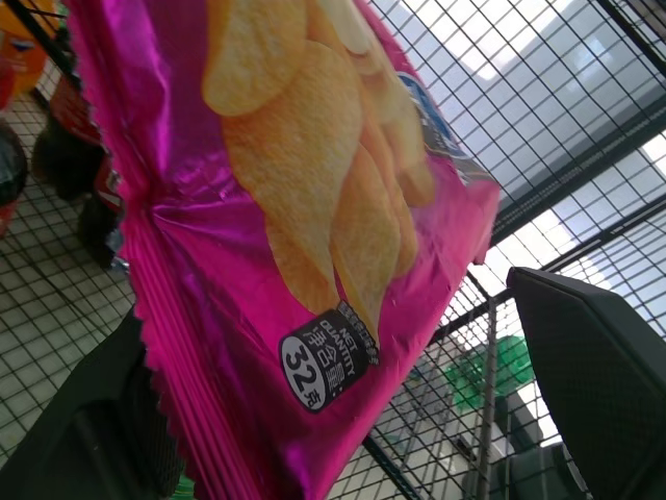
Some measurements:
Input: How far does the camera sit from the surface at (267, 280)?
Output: It's roughly 70 millimetres from the lens.
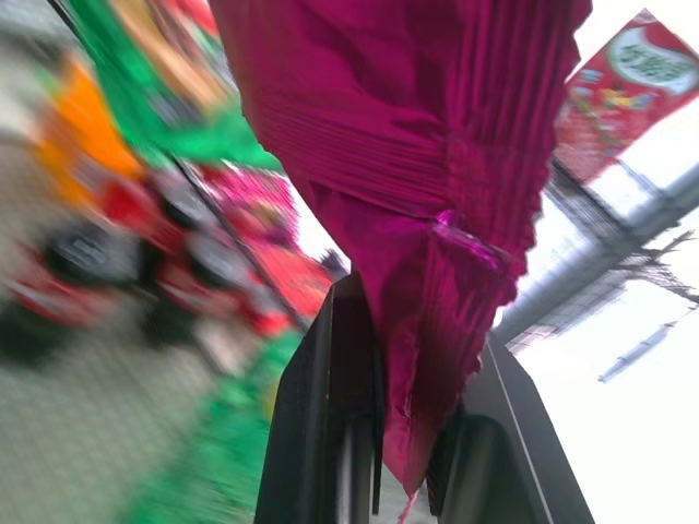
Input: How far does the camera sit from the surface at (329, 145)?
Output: It's roughly 68 millimetres from the lens.
